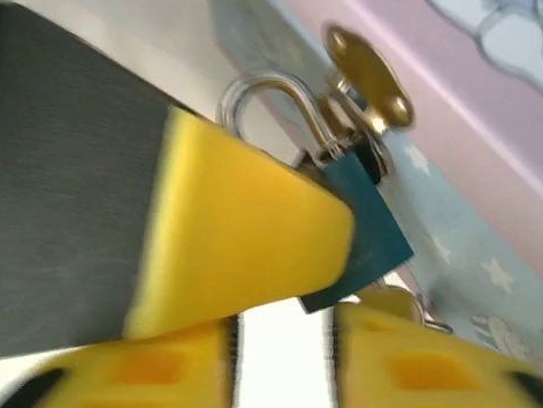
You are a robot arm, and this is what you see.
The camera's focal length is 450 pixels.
Determine whether the gripper is lined up with the padlock at (365, 228) to a tolerance of 10 mm. Reply YES or NO.
NO
Along the gripper's forward direction, how far do the fingertips have left to the padlock at (365, 228), in millimeters?
10 mm
